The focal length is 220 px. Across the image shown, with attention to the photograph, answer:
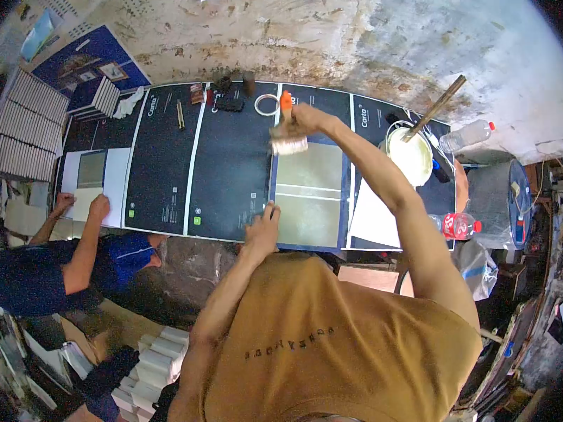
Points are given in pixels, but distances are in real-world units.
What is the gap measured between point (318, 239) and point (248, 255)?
0.256 metres

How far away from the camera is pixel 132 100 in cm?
72.0

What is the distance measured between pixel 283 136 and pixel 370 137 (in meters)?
0.411

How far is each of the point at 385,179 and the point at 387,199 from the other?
37 millimetres

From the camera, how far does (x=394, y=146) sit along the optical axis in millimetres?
617

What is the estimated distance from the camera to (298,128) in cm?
49.4

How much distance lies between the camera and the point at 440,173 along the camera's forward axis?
2.539ft

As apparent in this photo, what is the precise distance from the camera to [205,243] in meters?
1.510

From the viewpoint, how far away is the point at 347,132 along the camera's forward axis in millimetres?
411

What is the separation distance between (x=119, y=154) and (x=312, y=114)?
81.3 centimetres

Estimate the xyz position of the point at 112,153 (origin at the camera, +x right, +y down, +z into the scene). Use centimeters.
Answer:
(-74.6, -25.4, 71.4)

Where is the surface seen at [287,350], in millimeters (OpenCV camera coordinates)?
(9, 190, 248)

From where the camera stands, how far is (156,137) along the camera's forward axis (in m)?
0.720

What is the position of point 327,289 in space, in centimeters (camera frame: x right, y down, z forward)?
(9.1, 15.4, 39.8)

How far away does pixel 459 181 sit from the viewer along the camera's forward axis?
117.0cm

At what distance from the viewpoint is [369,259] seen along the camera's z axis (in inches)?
64.86
